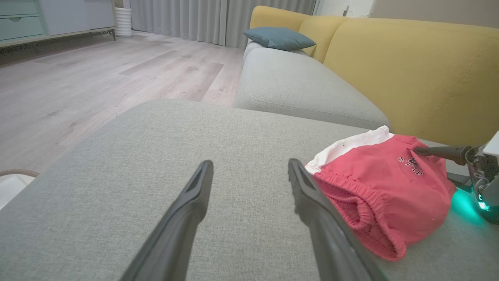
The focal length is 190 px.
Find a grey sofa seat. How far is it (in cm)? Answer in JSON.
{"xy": [290, 86], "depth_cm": 69.8}
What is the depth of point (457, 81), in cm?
52.2
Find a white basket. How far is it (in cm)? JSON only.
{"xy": [123, 12], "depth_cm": 251.4}
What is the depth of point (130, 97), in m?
1.200
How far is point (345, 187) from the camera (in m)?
0.199
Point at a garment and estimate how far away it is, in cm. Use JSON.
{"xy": [388, 189], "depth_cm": 19.5}
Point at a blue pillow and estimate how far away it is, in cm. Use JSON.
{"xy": [279, 38], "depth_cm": 152.9}
